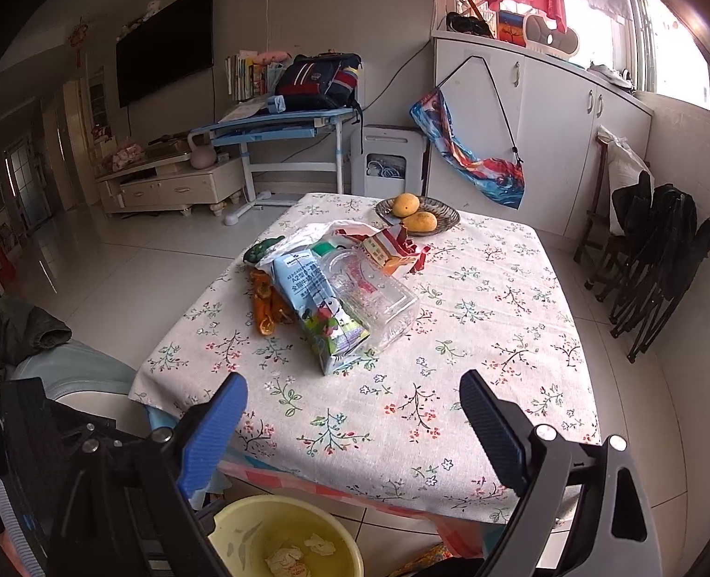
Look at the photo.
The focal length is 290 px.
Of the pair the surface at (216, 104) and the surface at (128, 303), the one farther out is the surface at (216, 104).
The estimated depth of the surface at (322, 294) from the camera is 10 in.
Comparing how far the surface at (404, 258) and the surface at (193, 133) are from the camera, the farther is the surface at (193, 133).
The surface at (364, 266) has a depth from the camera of 11 in.
